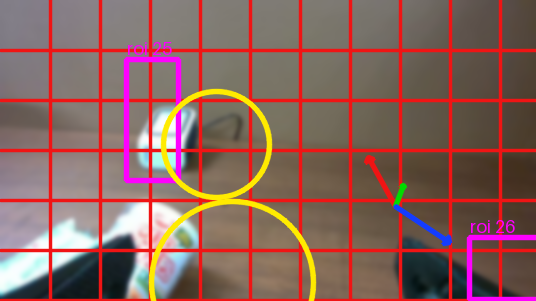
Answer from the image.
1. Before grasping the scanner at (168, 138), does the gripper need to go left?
yes
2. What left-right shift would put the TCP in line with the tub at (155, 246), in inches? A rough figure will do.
4 inches to the left
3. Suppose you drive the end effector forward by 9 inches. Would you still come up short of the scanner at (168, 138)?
yes
